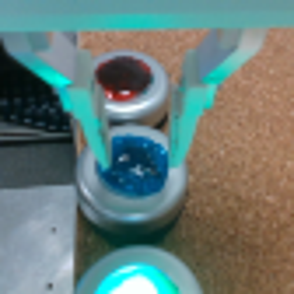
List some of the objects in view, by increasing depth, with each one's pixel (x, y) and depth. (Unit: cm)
- glowing cyan button: [138, 166], 20.8 cm
- glowing cyan button: [124, 78], 25.4 cm
- silver metal plate: [36, 225], 70.7 cm
- black keyboard: [26, 103], 193.4 cm

